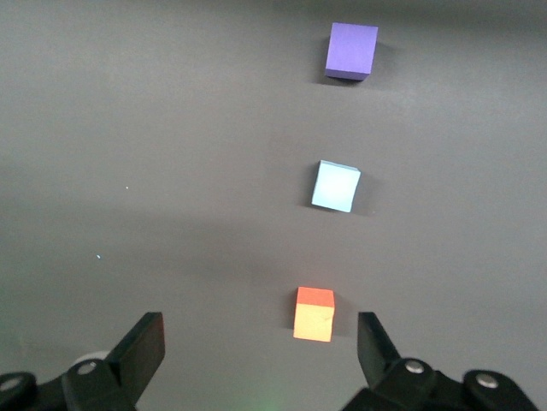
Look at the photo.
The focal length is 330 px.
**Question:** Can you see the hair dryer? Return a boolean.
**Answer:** False

**Question:** The surface at (289, 298) is how far from the camera?
**Answer:** 59.3 cm

**Question:** Looking at this photo, what's the depth of the surface at (533, 318)?
**Answer:** 54.8 cm

**Question:** Can you see an orange block? Return a boolean.
**Answer:** True

